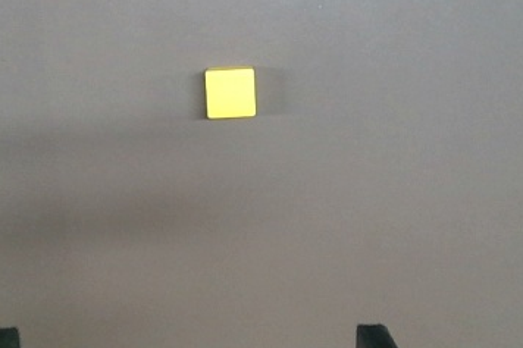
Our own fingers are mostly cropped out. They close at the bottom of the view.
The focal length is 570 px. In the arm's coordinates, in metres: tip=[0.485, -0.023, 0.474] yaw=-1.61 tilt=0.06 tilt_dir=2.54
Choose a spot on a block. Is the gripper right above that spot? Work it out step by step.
Block: pixel (231, 91)
Where the gripper would land: (226, 114)
Error right in the picture ≈ 0.005 m
Error up in the picture ≈ 0.024 m
Picture right, in the arm's axes = (cos(yaw), sin(yaw)) = (cos(-1.61), sin(-1.61)) = (-0.039, -0.999)
Picture up, in the arm's axes = (-sin(yaw), cos(yaw)) = (0.999, -0.039)
Move = error right × picture right + error up × picture up = 0.005 × (-0.039, -0.999) + 0.024 × (0.999, -0.039) = (0.024, -0.006) m
New position = tip + move = (0.485, -0.023) + (0.024, -0.006) = (0.509, -0.029) m
Length of the move = √(0.024² + (-0.006)²) = 0.025 m
Lined up (within 0.02 m)? 0.025 ≥ 0.02, so no
